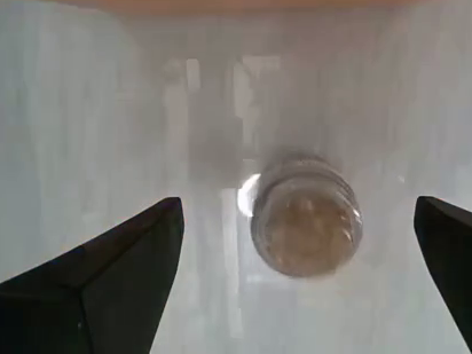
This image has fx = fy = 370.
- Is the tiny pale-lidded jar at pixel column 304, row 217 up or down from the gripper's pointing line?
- Down
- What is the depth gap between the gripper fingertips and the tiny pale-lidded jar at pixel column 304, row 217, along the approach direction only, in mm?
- 33 millimeters
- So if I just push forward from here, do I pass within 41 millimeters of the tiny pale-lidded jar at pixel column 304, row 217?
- Yes
